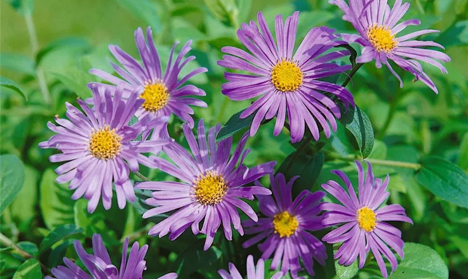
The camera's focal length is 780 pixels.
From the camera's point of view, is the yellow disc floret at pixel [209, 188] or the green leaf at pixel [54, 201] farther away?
the green leaf

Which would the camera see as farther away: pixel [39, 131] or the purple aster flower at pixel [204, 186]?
pixel [39, 131]

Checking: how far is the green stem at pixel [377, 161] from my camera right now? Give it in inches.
around 11.2 inches

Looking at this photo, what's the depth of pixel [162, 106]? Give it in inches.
around 10.3 inches

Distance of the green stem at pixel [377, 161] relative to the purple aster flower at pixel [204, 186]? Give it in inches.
around 2.8 inches

